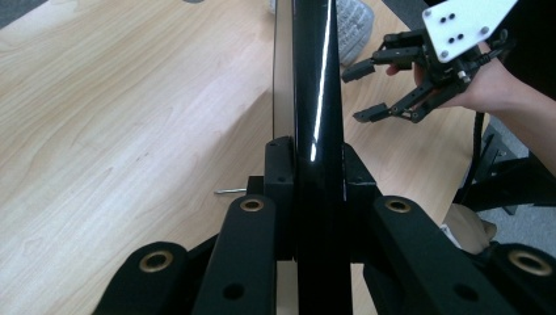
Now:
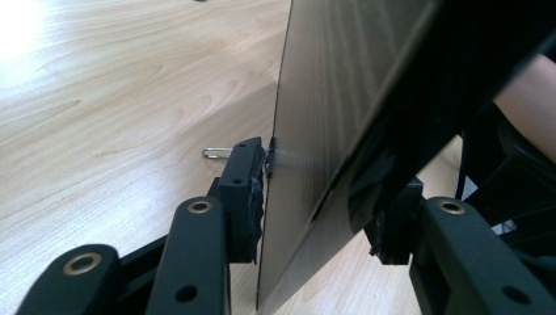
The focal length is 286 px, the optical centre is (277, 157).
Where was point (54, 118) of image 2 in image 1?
[97, 191]
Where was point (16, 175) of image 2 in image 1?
[86, 246]
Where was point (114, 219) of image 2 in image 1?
hidden
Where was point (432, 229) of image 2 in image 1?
on the gripper
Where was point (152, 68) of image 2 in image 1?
[164, 113]
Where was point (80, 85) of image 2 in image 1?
[108, 151]
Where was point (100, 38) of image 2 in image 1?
[112, 91]
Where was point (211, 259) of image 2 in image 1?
on the gripper
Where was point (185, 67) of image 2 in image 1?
[194, 102]
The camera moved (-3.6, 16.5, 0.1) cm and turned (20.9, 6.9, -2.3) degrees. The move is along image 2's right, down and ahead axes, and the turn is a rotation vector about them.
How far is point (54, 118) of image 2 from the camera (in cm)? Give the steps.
Match in image 1: (97, 191)
Lens distortion: small
Without the rotation = (97, 191) rotated by (-20.9, -6.9, 2.3) degrees = (13, 306)
Parallax in y = 306 - 118 = 188 px
Pixels from centre = 306 - 157 = 149 px
Depth = (focal length × move down - pixels from centre × move ahead) / parallax = (286 × 16.5 - 149 × 0.1) / 188 = (4719 - 14.9) / 188 = 4704.1 / 188 = 25.0 cm
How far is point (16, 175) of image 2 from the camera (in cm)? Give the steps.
Match in image 1: (86, 246)
Lens distortion: small
Without the rotation = (86, 246) rotated by (-20.9, -6.9, 2.3) degrees = (-28, 389)
Parallax in y = 389 - 175 = 214 px
Pixels from centre = 389 - 157 = 232 px
Depth = (focal length × move down - pixels from centre × move ahead) / parallax = (286 × 16.5 - 232 × 0.1) / 214 = (4719 - 23.2) / 214 = 4695.8 / 214 = 21.9 cm
